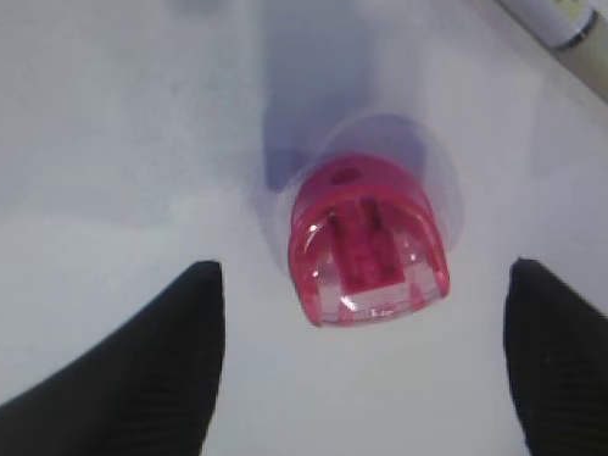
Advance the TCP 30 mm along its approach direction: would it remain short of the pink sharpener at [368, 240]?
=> no
